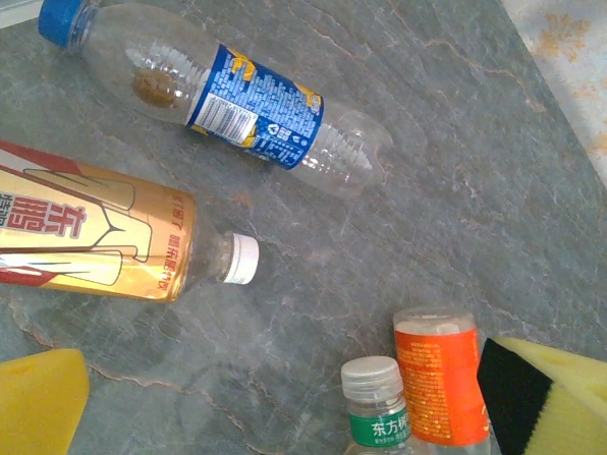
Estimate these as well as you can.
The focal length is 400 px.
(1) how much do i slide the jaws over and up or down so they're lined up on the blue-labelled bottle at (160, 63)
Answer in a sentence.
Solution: To aim the arm at the blue-labelled bottle at (160, 63), jog it 72 mm to the left and 48 mm up.
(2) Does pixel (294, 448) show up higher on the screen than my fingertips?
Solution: No.
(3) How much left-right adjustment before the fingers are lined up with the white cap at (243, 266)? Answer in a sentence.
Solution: Centering the tool tip on the white cap at (243, 266) calls for a sideways translation of 22 mm to the left.
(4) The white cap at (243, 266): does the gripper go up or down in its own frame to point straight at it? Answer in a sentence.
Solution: To aim directly at the white cap at (243, 266), the end effector must shift, in its own frame, down.
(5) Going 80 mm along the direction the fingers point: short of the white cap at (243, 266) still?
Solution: yes
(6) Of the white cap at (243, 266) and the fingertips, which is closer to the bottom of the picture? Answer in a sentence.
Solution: The fingertips are nearer the bottom of the picture than the white cap at (243, 266).
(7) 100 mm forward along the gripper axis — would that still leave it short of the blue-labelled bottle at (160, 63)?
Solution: yes
